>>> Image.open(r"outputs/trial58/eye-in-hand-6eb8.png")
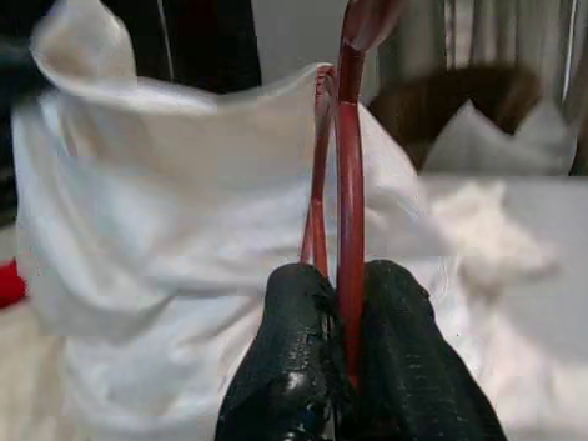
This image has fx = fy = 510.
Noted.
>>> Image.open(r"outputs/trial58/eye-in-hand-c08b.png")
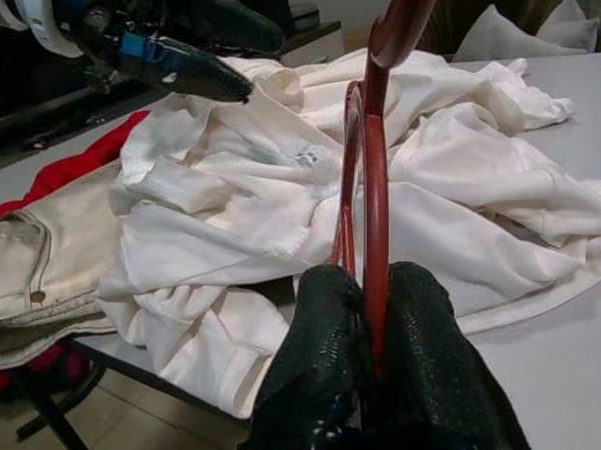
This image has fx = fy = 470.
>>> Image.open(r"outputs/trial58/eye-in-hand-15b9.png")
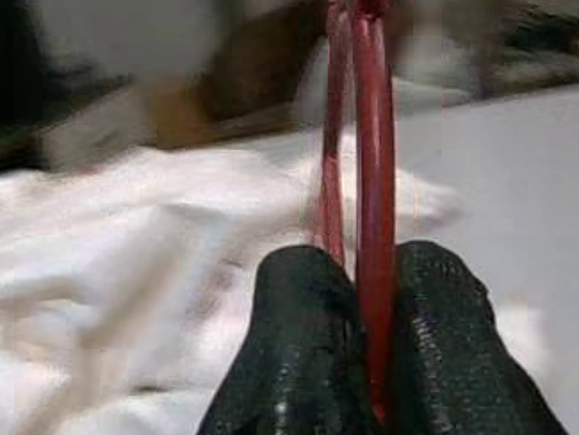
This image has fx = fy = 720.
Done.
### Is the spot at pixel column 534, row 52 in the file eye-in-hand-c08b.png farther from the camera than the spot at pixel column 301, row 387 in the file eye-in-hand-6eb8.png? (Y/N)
Y

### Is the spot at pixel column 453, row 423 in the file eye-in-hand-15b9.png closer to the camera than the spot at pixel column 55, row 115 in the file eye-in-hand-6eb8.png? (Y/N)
Y

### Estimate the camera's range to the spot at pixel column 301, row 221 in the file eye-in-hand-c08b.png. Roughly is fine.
11 inches

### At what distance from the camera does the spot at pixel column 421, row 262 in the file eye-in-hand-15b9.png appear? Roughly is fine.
3 inches

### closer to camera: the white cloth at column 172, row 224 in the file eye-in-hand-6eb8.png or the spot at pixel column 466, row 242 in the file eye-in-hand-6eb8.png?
The white cloth at column 172, row 224 in the file eye-in-hand-6eb8.png

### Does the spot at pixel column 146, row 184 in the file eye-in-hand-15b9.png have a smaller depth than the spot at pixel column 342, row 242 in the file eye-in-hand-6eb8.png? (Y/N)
N

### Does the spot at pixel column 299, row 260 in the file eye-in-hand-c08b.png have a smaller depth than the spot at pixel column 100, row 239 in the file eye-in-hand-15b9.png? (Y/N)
Y

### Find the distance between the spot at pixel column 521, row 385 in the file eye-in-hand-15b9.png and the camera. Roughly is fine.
3 inches

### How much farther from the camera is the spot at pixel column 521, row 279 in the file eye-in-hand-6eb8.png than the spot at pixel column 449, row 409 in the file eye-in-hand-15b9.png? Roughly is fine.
15 inches

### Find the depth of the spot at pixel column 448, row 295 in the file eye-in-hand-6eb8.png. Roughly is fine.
11 inches

